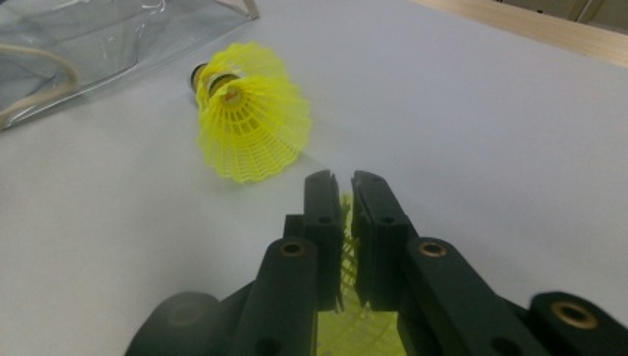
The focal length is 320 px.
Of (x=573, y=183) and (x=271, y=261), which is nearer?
(x=271, y=261)

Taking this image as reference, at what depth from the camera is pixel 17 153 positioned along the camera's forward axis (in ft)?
0.72

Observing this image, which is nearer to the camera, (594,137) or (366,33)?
(594,137)

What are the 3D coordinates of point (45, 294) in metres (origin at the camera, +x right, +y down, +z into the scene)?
(-0.131, 0.057, 0.157)

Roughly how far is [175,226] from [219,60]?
0.336ft

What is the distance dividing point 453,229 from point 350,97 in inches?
4.79

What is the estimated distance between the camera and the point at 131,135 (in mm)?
227

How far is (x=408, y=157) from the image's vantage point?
20.0 centimetres

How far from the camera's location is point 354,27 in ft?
1.00

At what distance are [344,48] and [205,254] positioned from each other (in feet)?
0.69

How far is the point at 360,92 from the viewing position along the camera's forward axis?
24.2 cm

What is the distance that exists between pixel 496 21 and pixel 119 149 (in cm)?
37.5

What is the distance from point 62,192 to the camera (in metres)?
0.20

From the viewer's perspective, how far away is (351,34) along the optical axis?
29.5 cm

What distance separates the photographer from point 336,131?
218 mm

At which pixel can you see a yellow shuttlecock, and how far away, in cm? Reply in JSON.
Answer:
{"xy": [348, 327], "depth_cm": 11.5}

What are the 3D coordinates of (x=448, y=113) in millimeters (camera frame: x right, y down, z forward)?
(94, -45, 223)

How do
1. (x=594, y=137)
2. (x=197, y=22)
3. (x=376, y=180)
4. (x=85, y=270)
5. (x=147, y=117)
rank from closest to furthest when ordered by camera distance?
(x=376, y=180)
(x=85, y=270)
(x=594, y=137)
(x=147, y=117)
(x=197, y=22)
